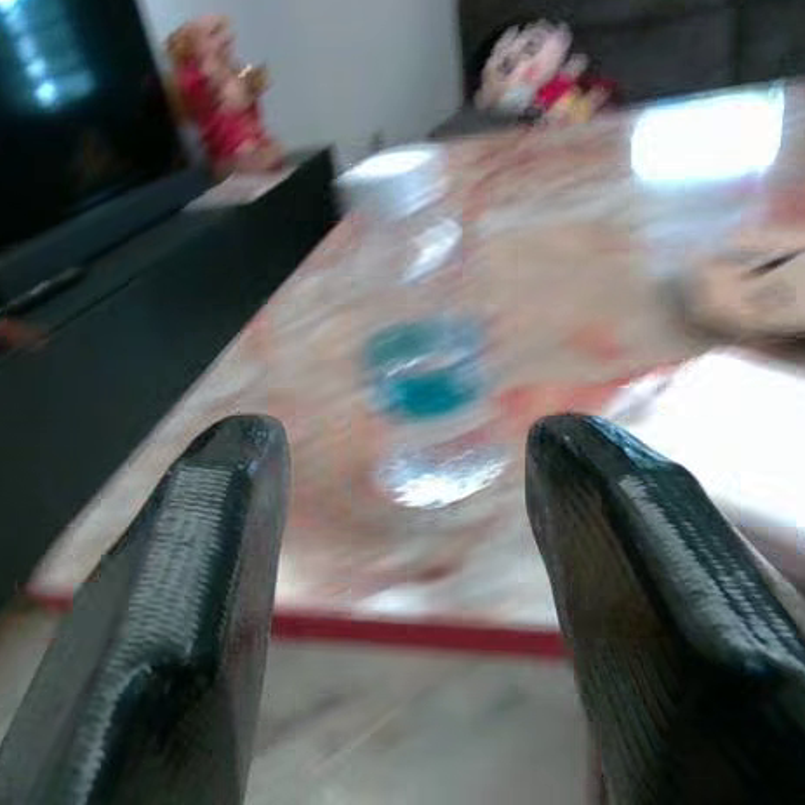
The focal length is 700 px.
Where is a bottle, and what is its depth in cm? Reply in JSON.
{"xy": [423, 352], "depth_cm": 25.7}
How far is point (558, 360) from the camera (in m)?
0.377
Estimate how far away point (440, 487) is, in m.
0.282
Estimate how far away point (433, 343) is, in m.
0.258
